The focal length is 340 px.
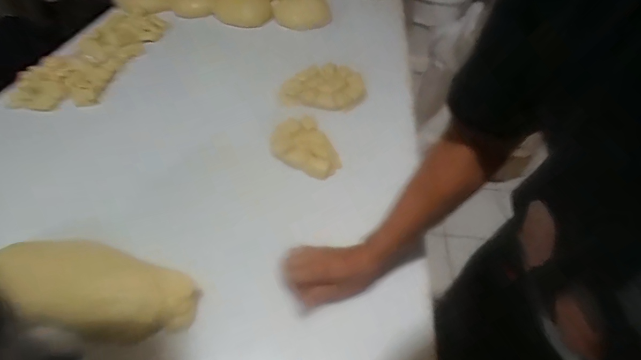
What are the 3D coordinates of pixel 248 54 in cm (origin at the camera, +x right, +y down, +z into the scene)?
(-25.3, -44.4, 118.6)

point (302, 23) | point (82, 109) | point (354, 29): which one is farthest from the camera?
point (354, 29)

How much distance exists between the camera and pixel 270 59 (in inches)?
49.10

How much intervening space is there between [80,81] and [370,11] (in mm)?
1037

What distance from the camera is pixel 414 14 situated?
1.494 m

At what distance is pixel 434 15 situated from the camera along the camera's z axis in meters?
1.573

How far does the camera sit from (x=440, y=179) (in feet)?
1.534

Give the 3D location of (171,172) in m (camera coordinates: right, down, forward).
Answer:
(-0.446, -0.022, 1.005)

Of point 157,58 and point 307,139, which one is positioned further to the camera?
point 157,58

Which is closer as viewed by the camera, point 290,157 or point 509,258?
point 509,258

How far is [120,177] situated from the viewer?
87.2 cm

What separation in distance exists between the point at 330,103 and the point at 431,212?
1.418 ft

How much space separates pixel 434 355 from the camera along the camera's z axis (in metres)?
0.469

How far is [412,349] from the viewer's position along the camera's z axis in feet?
1.571

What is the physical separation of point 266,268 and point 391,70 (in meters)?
1.099

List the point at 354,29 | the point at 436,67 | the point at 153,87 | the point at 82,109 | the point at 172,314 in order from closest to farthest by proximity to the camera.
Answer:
the point at 172,314 → the point at 82,109 → the point at 153,87 → the point at 354,29 → the point at 436,67

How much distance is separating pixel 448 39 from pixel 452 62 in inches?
3.75

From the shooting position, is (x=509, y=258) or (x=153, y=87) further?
(x=153, y=87)

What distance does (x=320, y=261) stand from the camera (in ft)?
1.617

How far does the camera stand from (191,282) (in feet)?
1.611

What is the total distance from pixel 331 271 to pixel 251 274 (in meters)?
0.431

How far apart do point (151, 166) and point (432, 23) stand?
54.38 inches

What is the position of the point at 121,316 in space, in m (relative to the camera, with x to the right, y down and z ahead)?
(-0.258, 0.178, 0.436)
